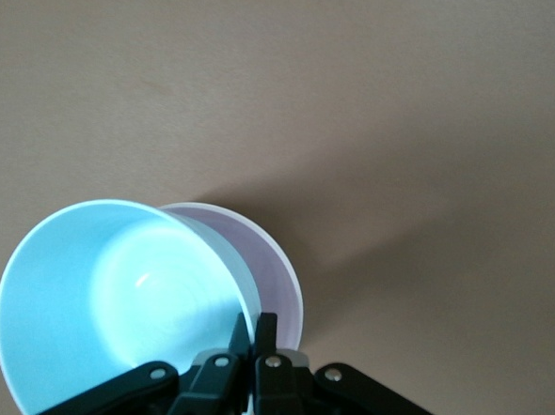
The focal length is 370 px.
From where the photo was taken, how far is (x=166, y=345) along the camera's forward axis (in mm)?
196

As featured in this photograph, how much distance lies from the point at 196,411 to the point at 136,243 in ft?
0.394

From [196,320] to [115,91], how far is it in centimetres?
14.9

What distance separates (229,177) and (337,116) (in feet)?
0.260

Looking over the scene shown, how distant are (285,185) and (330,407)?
0.491 feet

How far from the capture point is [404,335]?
0.821 feet

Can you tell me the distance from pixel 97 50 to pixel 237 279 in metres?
0.175

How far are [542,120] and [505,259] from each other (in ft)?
0.308

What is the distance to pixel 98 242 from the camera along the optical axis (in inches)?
7.40

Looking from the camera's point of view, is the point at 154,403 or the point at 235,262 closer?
the point at 154,403

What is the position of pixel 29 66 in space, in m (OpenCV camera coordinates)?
(-0.154, -0.088, 0.225)

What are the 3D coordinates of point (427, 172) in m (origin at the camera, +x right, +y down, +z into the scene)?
(0.098, -0.023, 0.234)

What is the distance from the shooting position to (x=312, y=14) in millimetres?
221

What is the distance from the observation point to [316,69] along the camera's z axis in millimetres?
225

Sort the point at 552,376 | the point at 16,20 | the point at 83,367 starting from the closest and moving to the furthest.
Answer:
1. the point at 83,367
2. the point at 16,20
3. the point at 552,376

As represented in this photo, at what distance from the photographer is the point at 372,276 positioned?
0.801 ft

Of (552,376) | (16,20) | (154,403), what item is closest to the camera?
(154,403)

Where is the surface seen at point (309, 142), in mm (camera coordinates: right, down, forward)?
(21, -42, 232)

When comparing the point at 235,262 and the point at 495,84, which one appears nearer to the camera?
the point at 235,262

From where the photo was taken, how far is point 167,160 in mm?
233

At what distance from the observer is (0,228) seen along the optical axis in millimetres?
240

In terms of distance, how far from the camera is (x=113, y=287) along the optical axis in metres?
0.195

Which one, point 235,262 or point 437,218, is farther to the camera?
point 437,218
